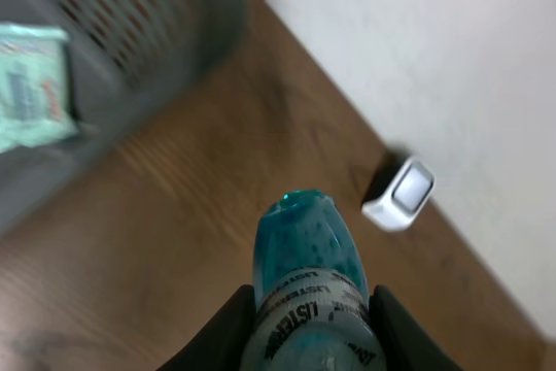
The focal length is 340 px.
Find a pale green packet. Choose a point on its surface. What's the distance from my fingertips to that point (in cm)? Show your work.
Where the fingertips would meet: at (304, 304), depth ~ 9.5 cm
Pale green packet: at (22, 92), depth ~ 33.0 cm
Ahead = object depth - fingertip depth = 33.0 - 9.5 = 23.5 cm
Right of the fingertips ~ -28.4 cm
Down from the fingertips ~ -12.7 cm
Distance = sqrt(ahead**2 + right**2 + down**2) = sqrt(23.5**2 + (-28.4)**2 + (-12.7)**2) = 39.0 cm
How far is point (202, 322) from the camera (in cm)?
46.0
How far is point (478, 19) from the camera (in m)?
0.42
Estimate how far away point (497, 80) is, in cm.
47.2
